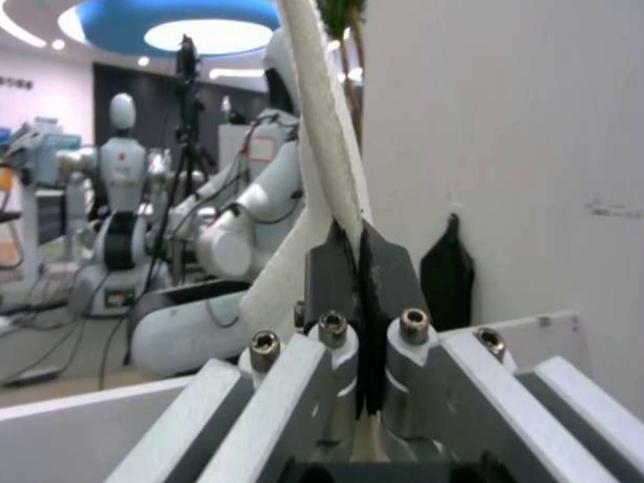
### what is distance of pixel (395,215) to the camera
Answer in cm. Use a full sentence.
Looking through the camera, pixel (395,215) is about 174.4 cm away.

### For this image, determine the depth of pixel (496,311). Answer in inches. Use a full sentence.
The distance between the lens and pixel (496,311) is 49.0 in.

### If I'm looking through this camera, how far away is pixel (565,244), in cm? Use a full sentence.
Pixel (565,244) sits 102.8 cm from the camera.

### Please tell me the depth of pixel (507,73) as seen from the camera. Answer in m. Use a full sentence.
Seen from the camera, pixel (507,73) lies at a depth of 1.179 m.

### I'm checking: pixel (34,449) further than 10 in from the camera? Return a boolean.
True

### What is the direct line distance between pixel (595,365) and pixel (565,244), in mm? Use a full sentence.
Measured in 3D, the distance from pixel (595,365) to pixel (565,244) is 269 mm.

